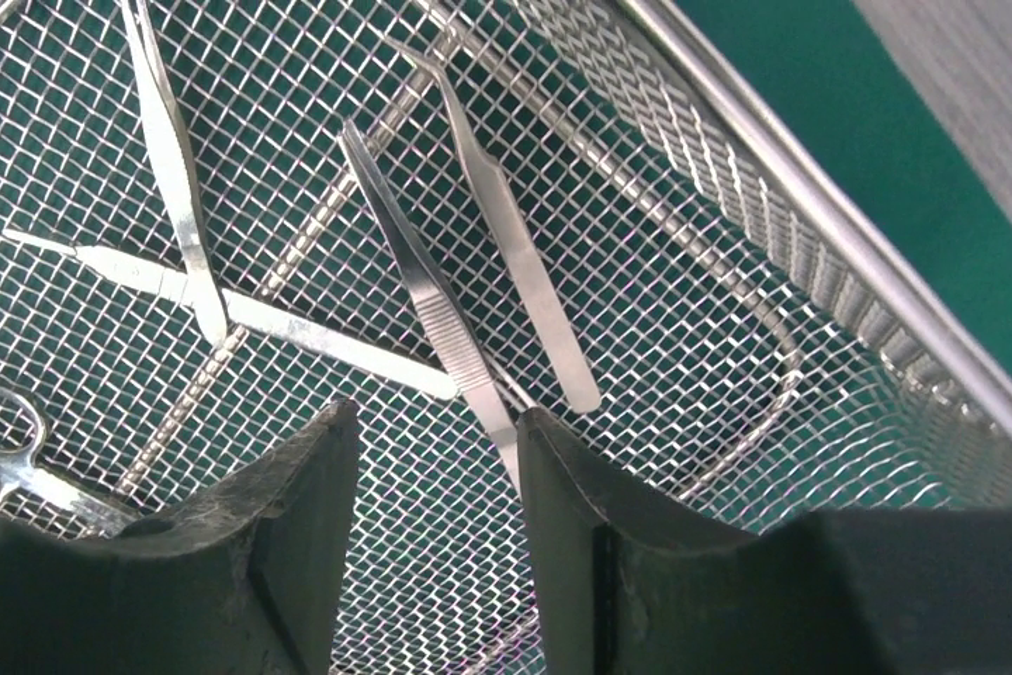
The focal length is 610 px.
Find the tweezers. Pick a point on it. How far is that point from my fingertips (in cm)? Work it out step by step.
Where the fingertips would meet: pixel (435, 419), depth ≈ 14.9 cm
Tweezers: pixel (482, 169), depth ≈ 14.6 cm
Ahead = object depth - fingertip depth = 14.6 - 14.9 = -0.3 cm
Right of the fingertips ≈ 1.1 cm
Down from the fingertips ≈ -6.0 cm
Distance = √(ahead² + right² + down²) = √((-0.3)² + 1.1² + (-6.0)²) = 6.1 cm
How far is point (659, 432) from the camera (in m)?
0.195
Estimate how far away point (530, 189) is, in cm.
15.8
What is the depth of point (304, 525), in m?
0.085
